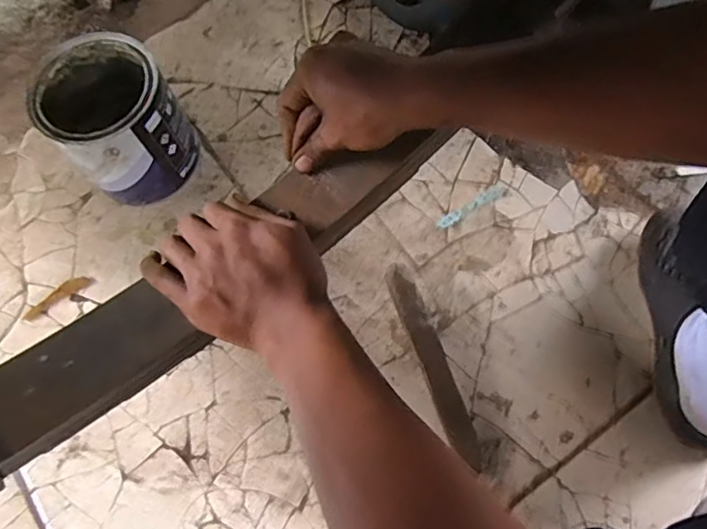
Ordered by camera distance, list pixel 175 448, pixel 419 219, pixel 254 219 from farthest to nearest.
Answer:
pixel 419 219
pixel 175 448
pixel 254 219

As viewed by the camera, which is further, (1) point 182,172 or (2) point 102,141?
(1) point 182,172

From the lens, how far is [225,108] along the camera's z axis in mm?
777

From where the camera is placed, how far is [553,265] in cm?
68.3

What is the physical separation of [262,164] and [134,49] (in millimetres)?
205

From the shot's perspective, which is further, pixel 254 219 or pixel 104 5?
pixel 104 5

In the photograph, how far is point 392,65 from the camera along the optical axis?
1.245 ft

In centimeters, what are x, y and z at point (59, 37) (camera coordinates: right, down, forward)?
(-43.4, -33.5, 82.8)

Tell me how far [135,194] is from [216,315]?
38.1 centimetres

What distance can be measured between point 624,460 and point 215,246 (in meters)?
0.480

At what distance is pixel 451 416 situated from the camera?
1.939 feet

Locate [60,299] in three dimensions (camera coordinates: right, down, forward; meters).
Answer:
(-0.361, 0.043, 0.692)

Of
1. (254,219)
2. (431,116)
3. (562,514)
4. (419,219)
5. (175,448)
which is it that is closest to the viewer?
(431,116)

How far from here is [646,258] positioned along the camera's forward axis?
667 mm

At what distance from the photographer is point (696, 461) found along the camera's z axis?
58.5 centimetres

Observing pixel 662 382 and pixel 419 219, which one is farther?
pixel 419 219

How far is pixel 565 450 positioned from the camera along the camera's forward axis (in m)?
0.603

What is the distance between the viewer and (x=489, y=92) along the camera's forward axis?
0.343 metres

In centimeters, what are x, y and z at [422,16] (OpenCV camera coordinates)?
(9.4, -33.9, 76.6)

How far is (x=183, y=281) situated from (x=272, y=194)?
0.349ft

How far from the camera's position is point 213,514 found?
613mm

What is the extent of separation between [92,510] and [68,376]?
318mm

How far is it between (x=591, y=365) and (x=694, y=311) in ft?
0.428
